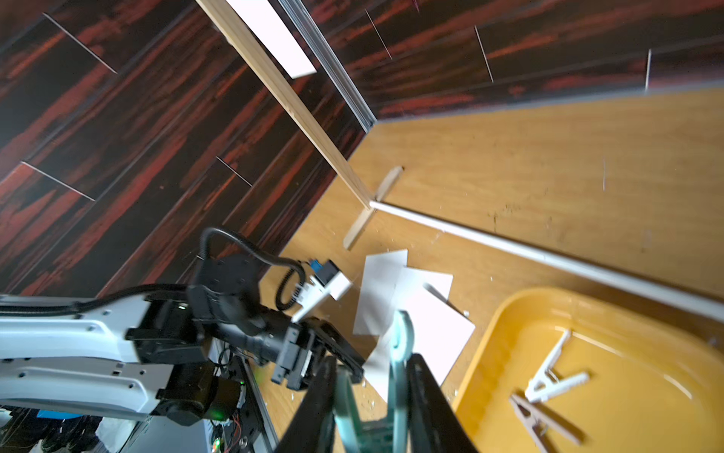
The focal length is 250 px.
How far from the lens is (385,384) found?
0.357 metres

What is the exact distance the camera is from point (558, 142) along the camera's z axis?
410 mm

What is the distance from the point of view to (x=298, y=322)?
0.322 metres

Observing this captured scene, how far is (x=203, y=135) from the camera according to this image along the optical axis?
0.653 metres

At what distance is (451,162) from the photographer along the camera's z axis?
53.3 centimetres

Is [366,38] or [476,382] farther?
[366,38]

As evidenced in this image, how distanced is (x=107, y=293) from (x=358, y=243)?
0.618 meters

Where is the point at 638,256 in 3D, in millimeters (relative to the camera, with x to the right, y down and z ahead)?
(296, 32, 274)

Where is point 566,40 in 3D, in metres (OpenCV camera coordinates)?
(0.319, -0.273, 0.403)

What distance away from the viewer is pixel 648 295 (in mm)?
251

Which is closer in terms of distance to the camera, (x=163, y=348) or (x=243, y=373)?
(x=163, y=348)

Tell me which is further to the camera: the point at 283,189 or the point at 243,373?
the point at 283,189

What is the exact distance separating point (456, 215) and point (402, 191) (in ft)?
0.514

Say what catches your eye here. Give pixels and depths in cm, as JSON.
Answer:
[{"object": "yellow tray", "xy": [666, 412], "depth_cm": 20.7}, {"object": "pale clothespin", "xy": [400, 344], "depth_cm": 9.0}]

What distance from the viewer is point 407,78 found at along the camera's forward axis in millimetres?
665

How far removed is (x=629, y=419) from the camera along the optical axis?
0.711ft

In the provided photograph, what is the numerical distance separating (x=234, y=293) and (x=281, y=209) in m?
0.568

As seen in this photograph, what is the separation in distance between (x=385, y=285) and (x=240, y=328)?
23.8 centimetres
